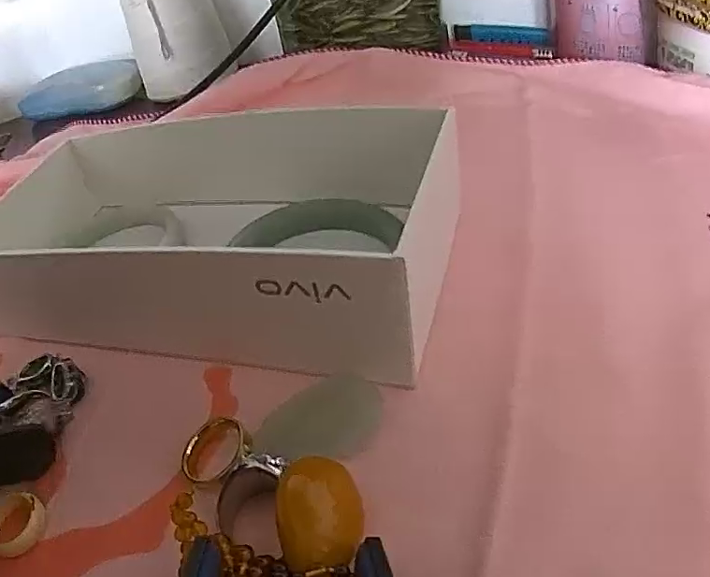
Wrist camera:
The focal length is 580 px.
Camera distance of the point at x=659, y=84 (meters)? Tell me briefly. From the viewpoint of this photo, the point at x=659, y=84 is 0.284 meters away.
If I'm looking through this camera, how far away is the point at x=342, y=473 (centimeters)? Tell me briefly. The point at x=342, y=473 sits 12.4 centimeters from the camera.
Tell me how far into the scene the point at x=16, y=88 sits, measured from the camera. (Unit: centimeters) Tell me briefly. From the viewpoint of this photo, the point at x=16, y=88 is 51.4 centimeters away.
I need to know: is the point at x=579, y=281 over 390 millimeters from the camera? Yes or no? no
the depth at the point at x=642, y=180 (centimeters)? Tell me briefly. The point at x=642, y=180 has a depth from the camera of 23.3 centimeters.
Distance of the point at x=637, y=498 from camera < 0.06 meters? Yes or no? no
